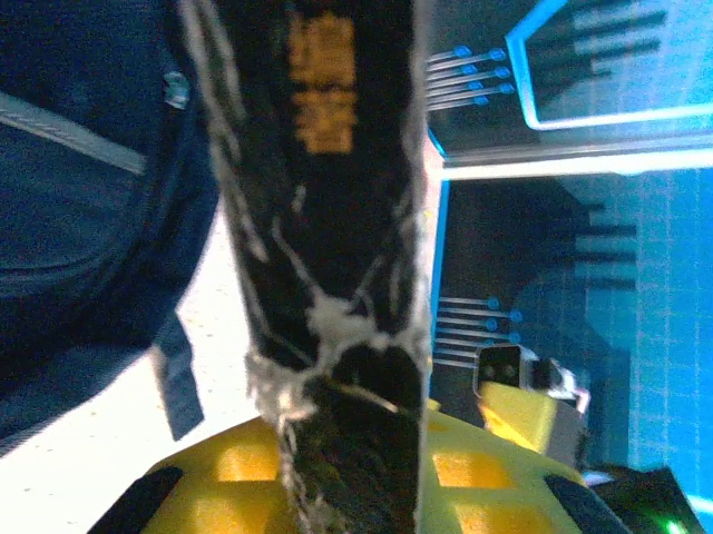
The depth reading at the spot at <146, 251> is 211 mm.
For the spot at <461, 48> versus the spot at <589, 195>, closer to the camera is the spot at <461, 48>.
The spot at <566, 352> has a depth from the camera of 684 mm.
